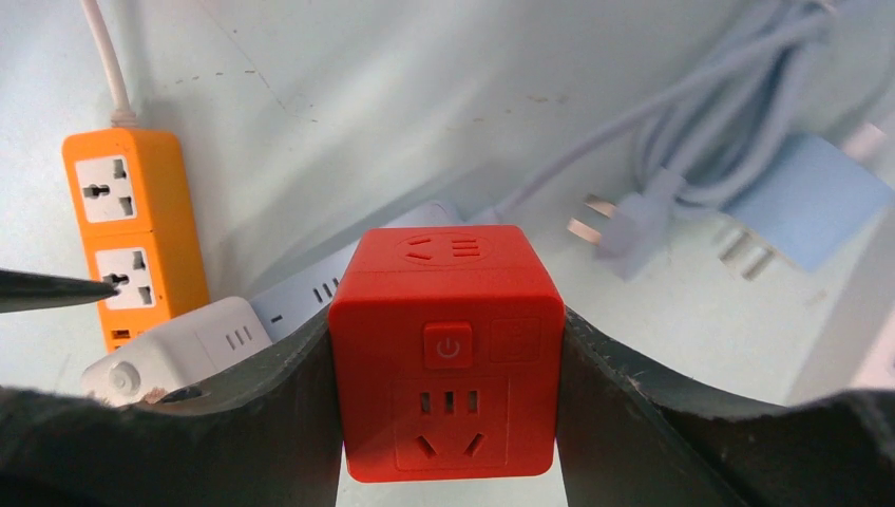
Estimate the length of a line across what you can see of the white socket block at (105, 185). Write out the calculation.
True size ≈ 3.3 cm
Edge pixels: (99, 159), (113, 219)
Size in the image = √((113 - 99)² + (219 - 159)²) = 62 px
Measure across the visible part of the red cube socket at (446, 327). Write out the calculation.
True size ≈ 7.6 cm
Edge pixels: (443, 229), (453, 479)
Size in the image = √((453 - 443)² + (479 - 229)²) = 250 px
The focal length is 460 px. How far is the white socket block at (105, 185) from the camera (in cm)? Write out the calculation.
Depth = focal length × true size / size in the image = 460 × 3.3 / 62 = 24.5 cm
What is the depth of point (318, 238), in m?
0.26
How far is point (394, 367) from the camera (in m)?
0.11
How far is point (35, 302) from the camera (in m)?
0.14
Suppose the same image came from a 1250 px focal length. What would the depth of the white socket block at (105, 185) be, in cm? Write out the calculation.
Depth = focal length × true size / size in the image = 1250 × 3.3 / 62 = 66.5 cm
